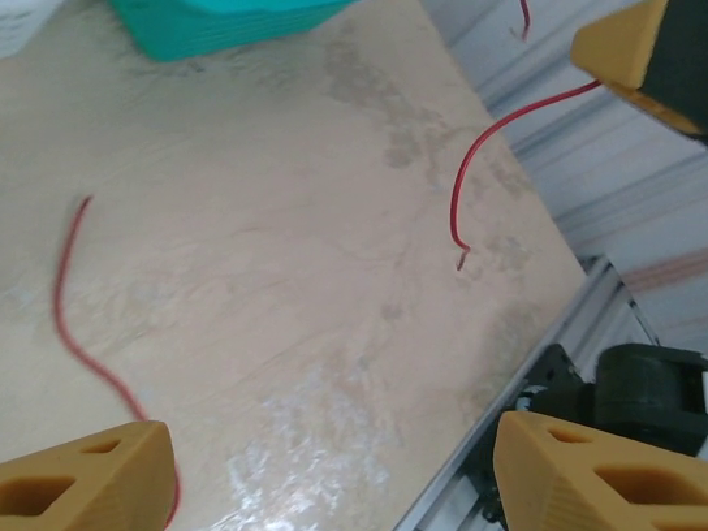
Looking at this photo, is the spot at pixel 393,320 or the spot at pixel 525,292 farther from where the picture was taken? The spot at pixel 525,292.
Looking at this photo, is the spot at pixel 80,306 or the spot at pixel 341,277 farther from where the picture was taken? The spot at pixel 341,277.
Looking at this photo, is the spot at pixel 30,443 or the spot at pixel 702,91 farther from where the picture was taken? The spot at pixel 30,443.
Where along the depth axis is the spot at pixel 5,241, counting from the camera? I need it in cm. 27.3 cm.
